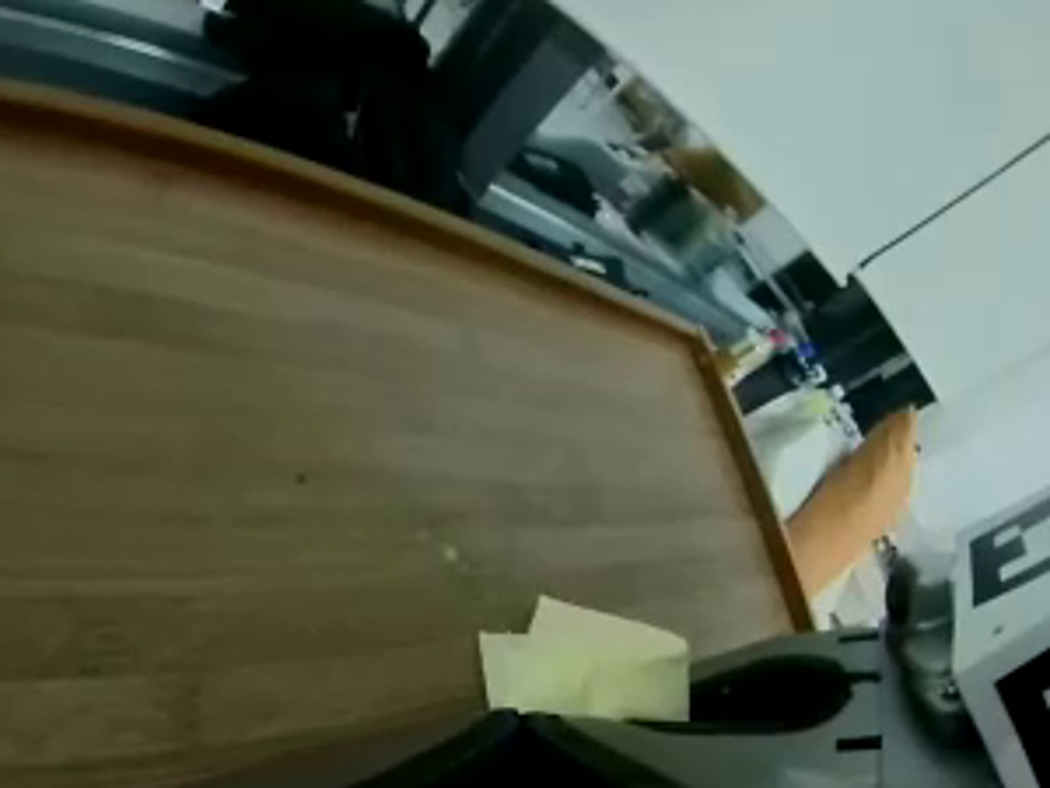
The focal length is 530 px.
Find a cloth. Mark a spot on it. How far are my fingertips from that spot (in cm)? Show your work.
Where the fingertips would meet: pixel (544, 707), depth ≈ 11.0 cm
Cloth: pixel (586, 663), depth ≈ 18.5 cm
Forward = object depth − fingertip depth = 18.5 − 11.0 = 7.5 cm
Right of the fingertips ≈ 2.1 cm
Down from the fingertips ≈ 1.9 cm
Total distance = √(forward² + right² + down²) = √(7.5² + 2.1² + 1.9²) = 8.0 cm
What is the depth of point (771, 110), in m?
0.607
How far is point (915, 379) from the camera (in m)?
1.831
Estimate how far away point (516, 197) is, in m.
0.885
